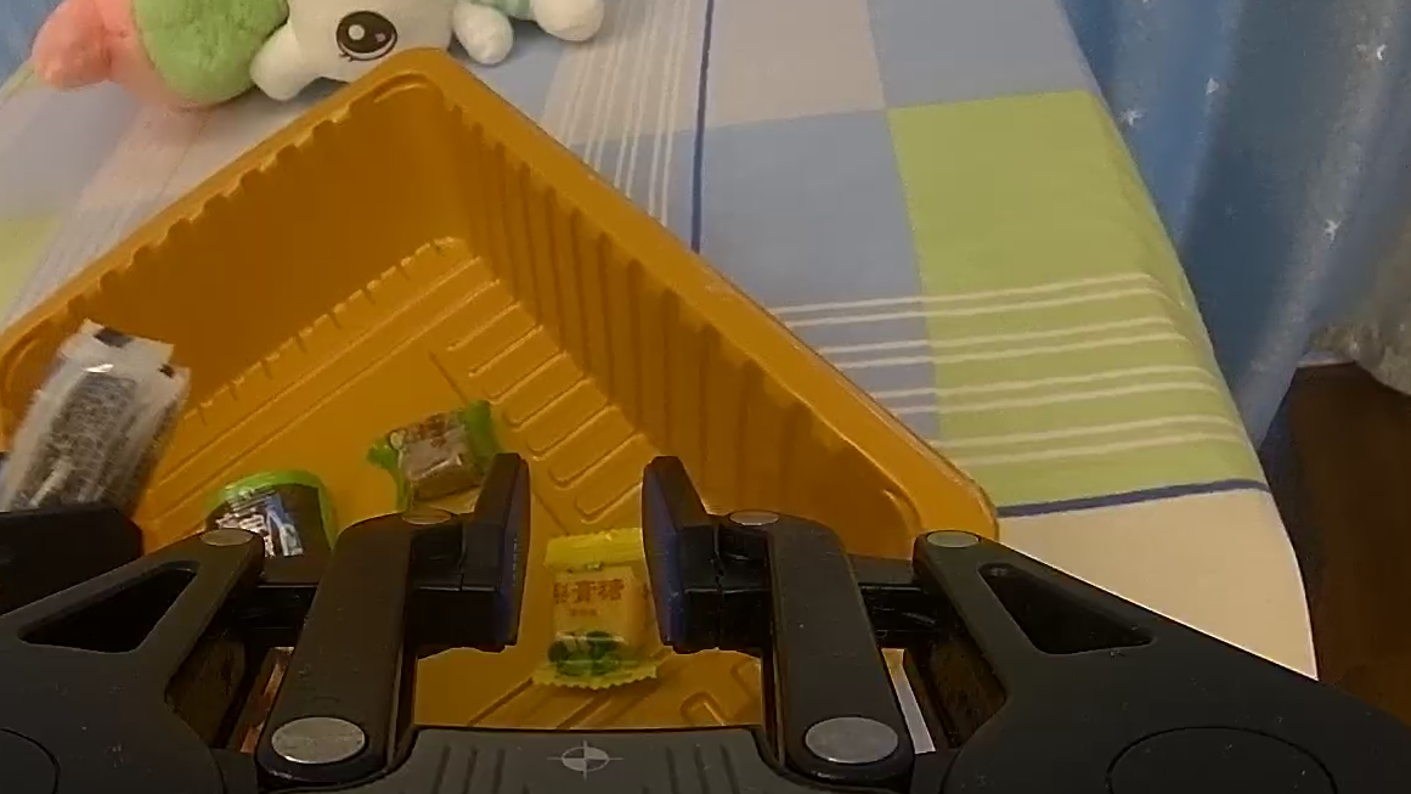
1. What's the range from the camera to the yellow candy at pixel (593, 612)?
Around 213 millimeters.
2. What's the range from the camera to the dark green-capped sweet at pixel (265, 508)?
Around 259 millimeters.
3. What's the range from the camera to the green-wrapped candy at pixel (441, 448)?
Around 264 millimeters.
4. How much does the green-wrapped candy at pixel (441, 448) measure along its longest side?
Around 36 millimeters.
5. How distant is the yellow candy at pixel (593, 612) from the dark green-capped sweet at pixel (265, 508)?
Around 110 millimeters.
